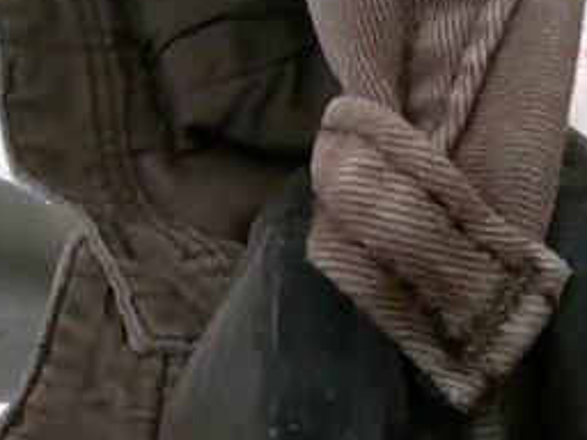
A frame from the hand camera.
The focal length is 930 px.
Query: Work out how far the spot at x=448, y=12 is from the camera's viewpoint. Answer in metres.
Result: Roughly 0.072 metres
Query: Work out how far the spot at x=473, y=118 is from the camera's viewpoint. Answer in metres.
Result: Roughly 0.070 metres
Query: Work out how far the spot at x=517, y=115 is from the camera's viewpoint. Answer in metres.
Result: Roughly 0.070 metres
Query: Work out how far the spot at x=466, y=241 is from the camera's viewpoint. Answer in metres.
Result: Roughly 0.063 metres
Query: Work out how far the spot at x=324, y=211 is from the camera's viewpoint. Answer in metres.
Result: Roughly 0.064 metres
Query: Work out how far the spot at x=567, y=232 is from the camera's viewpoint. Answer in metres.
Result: Roughly 0.066 metres
